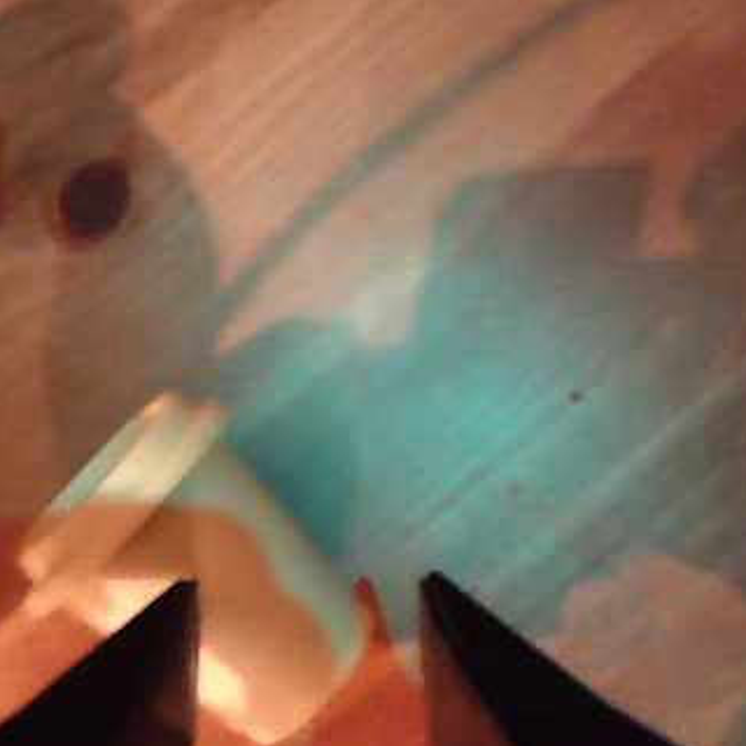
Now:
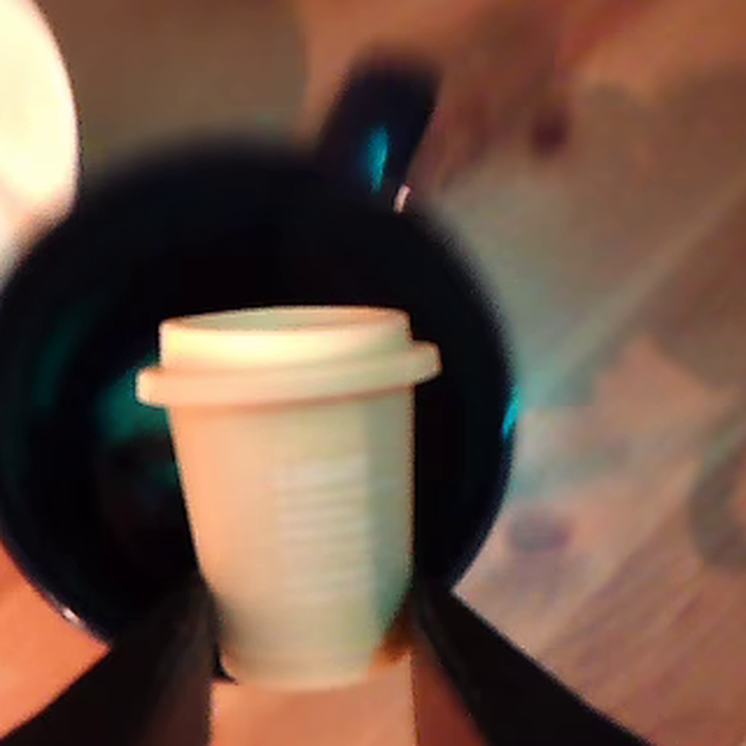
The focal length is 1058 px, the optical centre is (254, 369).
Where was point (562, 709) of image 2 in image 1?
on the gripper
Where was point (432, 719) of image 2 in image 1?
on the gripper
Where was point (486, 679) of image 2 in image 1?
on the gripper
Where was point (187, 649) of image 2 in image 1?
on the gripper
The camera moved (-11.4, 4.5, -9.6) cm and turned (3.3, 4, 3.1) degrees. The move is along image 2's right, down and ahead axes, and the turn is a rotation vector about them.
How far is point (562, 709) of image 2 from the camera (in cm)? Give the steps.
Match in image 1: it moves with the camera, so can't triangulate
Depth ≈ 9.5 cm
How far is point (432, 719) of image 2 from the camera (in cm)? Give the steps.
Match in image 1: it moves with the camera, so can't triangulate
Depth ≈ 11.1 cm
